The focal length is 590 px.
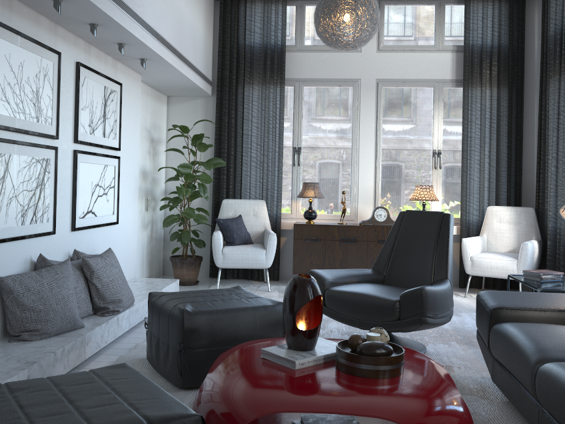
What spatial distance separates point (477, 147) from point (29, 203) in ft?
14.0

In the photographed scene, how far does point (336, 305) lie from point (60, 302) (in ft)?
4.98

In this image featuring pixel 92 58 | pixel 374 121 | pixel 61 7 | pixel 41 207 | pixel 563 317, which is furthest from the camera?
pixel 374 121

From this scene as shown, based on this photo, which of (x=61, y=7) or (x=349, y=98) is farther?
(x=349, y=98)

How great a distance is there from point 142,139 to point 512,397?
3.95 metres

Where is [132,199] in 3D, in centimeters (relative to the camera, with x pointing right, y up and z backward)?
(-125, 10, -491)

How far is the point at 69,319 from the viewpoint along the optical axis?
3.14 m

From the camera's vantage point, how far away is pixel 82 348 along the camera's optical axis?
10.1 feet

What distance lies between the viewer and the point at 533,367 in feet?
7.38

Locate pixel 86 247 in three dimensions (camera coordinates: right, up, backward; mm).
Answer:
(-1335, -241, -4015)

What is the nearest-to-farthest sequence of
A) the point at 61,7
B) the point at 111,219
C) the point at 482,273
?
the point at 61,7, the point at 111,219, the point at 482,273

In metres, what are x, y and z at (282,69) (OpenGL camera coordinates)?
(0.00, 1.45, -5.93)

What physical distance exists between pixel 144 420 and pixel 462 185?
4.92 m

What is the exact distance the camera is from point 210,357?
280cm

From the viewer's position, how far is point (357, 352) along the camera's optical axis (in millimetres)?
2068

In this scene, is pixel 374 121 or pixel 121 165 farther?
pixel 374 121

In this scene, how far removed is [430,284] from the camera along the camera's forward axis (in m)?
3.64

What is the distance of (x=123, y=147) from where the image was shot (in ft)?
15.3

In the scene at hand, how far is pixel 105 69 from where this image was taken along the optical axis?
4216mm

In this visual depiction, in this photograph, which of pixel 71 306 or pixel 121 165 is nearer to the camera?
pixel 71 306

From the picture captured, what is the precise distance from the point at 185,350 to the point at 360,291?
1.12 metres

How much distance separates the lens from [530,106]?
5.89 meters

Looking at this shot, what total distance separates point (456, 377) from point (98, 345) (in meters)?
1.92
